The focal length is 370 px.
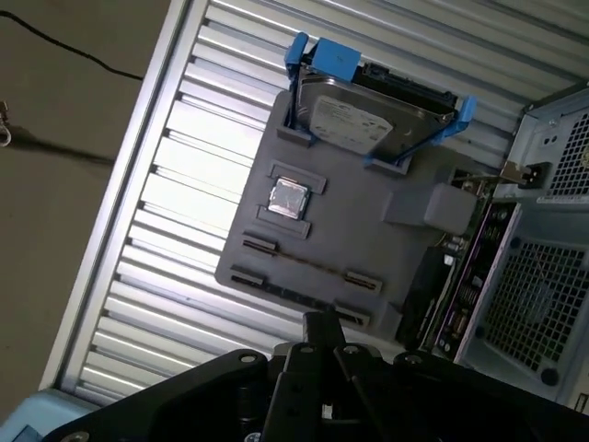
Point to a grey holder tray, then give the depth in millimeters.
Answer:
[368,231], 368 millimeters

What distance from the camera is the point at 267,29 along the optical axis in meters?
0.366

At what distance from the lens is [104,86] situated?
3.658 ft

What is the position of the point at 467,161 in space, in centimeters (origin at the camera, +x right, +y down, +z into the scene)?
(17.9, -6.6, 37.4)

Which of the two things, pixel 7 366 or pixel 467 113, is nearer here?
pixel 467 113

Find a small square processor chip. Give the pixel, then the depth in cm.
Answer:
(290, 197), 35.5 cm

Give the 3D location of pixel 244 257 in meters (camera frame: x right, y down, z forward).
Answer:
(-0.051, 0.032, 0.366)

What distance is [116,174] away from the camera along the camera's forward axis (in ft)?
1.203

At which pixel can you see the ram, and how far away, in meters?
(308, 263), 0.368 meters

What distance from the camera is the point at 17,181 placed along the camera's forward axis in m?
1.131

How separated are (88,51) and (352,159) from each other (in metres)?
1.102

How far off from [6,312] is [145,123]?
1.177m

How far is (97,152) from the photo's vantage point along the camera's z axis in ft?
3.699

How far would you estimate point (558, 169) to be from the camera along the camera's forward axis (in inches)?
12.16

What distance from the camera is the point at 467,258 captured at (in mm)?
371

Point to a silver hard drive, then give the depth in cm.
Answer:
(368, 114), 24.8 cm

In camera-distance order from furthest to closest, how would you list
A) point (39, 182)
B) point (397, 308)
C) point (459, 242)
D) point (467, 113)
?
point (39, 182)
point (397, 308)
point (459, 242)
point (467, 113)

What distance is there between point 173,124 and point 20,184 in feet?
3.491

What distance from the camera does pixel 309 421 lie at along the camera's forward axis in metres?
0.076

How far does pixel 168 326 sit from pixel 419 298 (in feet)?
0.826

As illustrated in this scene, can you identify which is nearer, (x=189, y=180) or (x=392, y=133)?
(x=392, y=133)
